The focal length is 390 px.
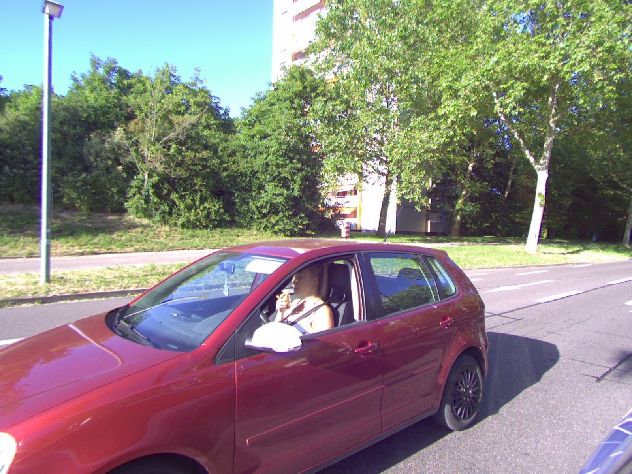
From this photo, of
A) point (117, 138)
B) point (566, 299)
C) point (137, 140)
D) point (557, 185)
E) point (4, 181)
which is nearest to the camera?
point (566, 299)

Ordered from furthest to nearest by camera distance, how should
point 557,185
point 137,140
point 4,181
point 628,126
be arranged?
point 557,185, point 628,126, point 137,140, point 4,181

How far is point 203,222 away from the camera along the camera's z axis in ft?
66.1

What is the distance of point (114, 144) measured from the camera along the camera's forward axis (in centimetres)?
1971

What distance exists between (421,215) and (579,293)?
3930 cm

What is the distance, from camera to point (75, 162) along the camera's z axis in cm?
1924

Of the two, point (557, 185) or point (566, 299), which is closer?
point (566, 299)

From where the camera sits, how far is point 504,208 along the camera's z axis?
134 ft

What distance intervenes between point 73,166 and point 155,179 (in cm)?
388

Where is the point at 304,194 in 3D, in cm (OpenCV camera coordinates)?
(-71, -248, 2377)

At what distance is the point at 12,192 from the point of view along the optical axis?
1739 centimetres

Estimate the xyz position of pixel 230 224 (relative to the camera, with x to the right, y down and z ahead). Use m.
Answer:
(-4.69, -0.65, 21.40)

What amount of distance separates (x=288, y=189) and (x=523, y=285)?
14368mm

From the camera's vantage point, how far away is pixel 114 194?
19.3 meters

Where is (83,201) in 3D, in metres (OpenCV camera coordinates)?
(-10.84, -1.59, 18.15)

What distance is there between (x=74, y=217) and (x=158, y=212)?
3587 mm

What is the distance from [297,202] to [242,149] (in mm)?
4416

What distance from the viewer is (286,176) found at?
22.9 metres

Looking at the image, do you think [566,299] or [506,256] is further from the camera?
[506,256]

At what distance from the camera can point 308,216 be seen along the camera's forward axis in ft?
80.8

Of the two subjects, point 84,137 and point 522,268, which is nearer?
point 522,268

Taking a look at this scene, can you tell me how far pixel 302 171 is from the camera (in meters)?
23.2

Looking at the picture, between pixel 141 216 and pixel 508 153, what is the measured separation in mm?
37325
